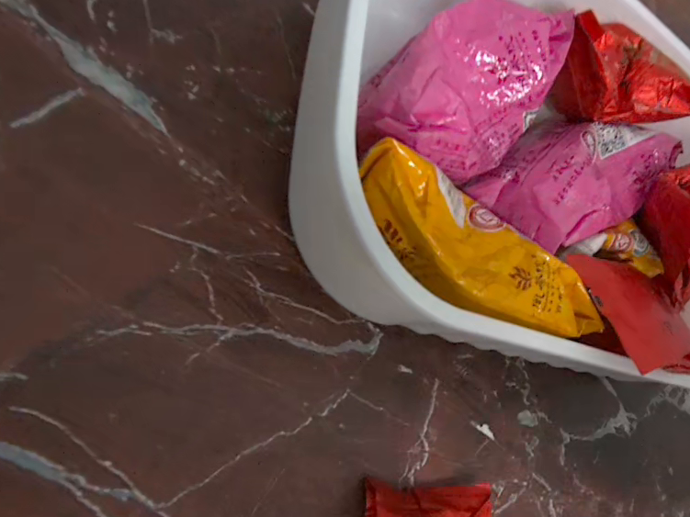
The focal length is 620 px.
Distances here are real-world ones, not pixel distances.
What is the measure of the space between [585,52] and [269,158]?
0.456 feet

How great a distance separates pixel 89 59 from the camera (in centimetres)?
22.3

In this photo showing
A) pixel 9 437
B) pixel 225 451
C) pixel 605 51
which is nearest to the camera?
pixel 9 437

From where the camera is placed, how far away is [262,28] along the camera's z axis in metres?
0.25

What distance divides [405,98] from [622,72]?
11.8cm

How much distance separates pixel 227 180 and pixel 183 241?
0.03m

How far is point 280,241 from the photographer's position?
23.8cm

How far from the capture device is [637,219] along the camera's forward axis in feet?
0.92

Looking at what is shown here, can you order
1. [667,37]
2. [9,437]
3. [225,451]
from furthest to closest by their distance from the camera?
1. [667,37]
2. [225,451]
3. [9,437]

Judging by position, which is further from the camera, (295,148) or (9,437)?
(295,148)

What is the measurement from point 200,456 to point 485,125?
153 mm

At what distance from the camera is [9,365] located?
0.645 feet

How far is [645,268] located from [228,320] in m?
0.19

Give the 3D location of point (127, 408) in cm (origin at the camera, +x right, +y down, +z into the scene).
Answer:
(-6.0, 4.2, 20.6)

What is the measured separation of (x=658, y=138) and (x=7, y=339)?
264mm

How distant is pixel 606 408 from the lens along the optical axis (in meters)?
0.30

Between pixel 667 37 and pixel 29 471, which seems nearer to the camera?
pixel 29 471

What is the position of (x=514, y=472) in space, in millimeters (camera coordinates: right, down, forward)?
(76, 91, 267)

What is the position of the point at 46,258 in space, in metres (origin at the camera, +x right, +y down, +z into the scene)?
(-0.078, 0.001, 0.206)

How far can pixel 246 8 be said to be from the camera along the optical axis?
25.0 centimetres

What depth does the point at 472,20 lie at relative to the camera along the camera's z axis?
245mm

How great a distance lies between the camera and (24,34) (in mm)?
216
